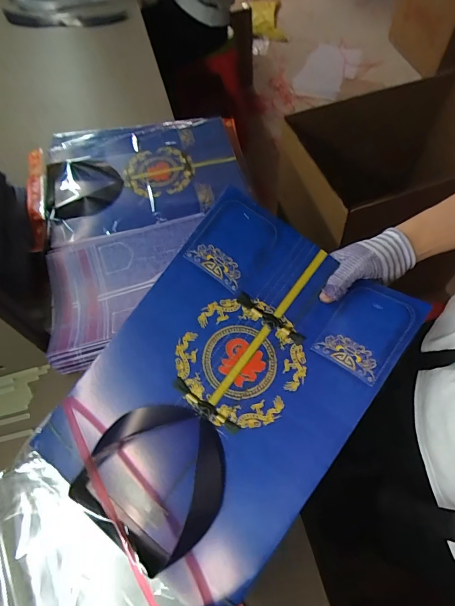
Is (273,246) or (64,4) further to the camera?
(64,4)

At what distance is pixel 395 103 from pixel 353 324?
3.674ft

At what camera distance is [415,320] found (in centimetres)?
37.7

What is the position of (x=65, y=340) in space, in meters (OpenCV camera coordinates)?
(-0.249, 0.058, 0.571)

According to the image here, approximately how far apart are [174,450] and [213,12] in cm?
215.0

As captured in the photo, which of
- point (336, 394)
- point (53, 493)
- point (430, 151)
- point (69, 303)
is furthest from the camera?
point (430, 151)

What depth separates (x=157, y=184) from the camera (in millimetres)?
775

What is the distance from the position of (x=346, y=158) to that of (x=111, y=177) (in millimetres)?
894

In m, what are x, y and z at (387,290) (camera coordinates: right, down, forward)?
(0.181, -0.014, 0.407)

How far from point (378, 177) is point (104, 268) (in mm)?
1165

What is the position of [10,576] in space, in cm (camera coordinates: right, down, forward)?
(-26.4, 33.3, 45.2)

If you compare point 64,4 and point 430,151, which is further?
point 64,4

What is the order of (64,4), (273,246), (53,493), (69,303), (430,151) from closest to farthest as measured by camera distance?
(273,246)
(53,493)
(69,303)
(430,151)
(64,4)

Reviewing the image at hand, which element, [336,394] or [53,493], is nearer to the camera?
[336,394]

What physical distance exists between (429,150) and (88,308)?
135.5cm

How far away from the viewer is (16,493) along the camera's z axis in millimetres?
495

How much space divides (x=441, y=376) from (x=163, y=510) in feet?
1.055

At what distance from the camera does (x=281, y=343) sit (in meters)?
0.424

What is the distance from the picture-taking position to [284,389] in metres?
0.407

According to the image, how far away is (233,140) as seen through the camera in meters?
0.893

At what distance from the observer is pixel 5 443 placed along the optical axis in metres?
0.542

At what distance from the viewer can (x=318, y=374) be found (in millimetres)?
403

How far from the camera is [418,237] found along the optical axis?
40.9 centimetres
